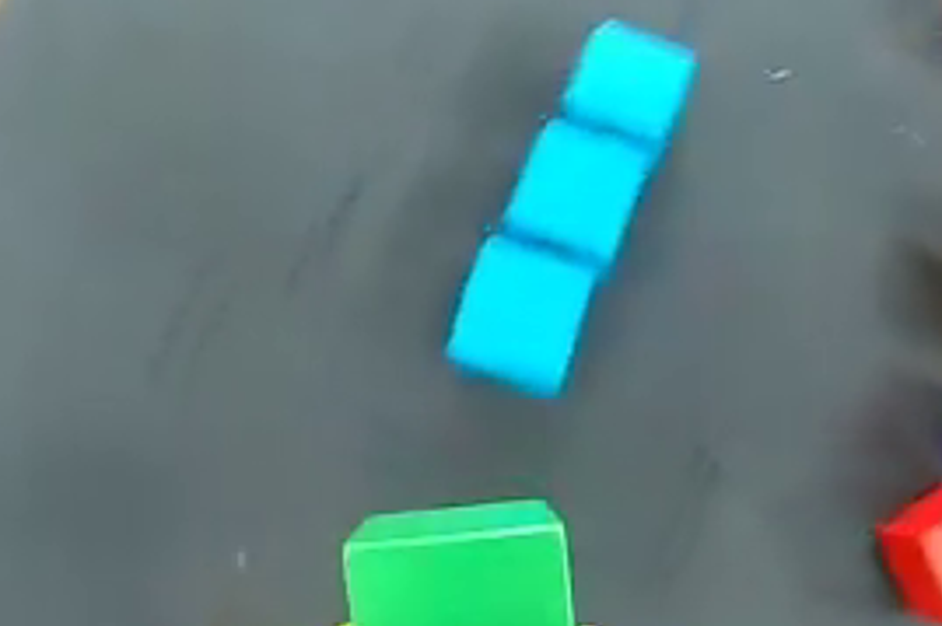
Is the blue cube at (523, 306) too wide for a 2cm grip? True or false?
Answer: True
Look at the green cube at (460, 589). Is the blue cube at (523, 306) farther from the camera than that, or closer?
Answer: Farther
